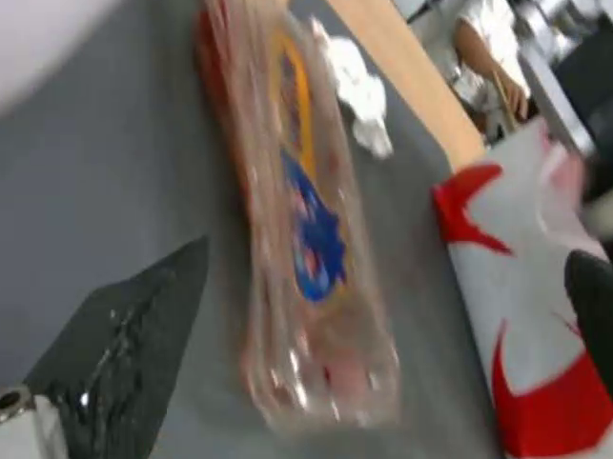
[request] Measured from the camera, is the spot at pixel (607, 236) farther than the spot at pixel (455, 276)?
[reply] no
[request] Give me the range from the camera to the spot at pixel (199, 326). (Unit: inches) Just the number.
[reply] 7.9
[request] which of the spot at pixel (475, 1) and the spot at pixel (63, 96) does the camera see from farther away
[reply] spot at pixel (475, 1)
[request] Which one's nearer, the spot at pixel (452, 18) or the spot at pixel (276, 187)?
[reply] spot at pixel (276, 187)
[request] Between the spot at pixel (276, 187) and the spot at pixel (199, 326), how far is it in inches? Just the number.
[reply] 2.3
